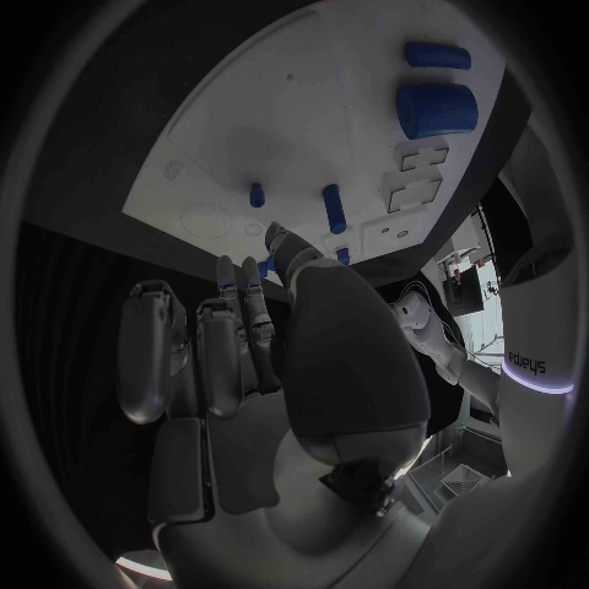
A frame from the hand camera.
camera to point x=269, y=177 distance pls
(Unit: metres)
Around 0.125 m
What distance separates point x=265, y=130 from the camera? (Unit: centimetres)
Around 8.9 cm
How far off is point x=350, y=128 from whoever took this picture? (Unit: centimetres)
Around 10.1 cm
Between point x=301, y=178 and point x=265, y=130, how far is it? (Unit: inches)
Around 2.0 in
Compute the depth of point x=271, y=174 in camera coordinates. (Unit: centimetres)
Around 12.3 cm
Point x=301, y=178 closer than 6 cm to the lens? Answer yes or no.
No
